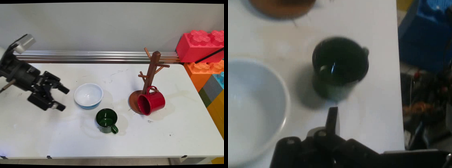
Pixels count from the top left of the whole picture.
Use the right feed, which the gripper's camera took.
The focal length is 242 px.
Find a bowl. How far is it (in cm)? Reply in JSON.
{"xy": [246, 107], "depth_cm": 36.7}
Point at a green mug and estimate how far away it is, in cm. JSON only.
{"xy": [338, 67], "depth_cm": 42.1}
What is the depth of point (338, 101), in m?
0.42
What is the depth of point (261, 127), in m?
0.36
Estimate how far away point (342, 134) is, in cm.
39.5
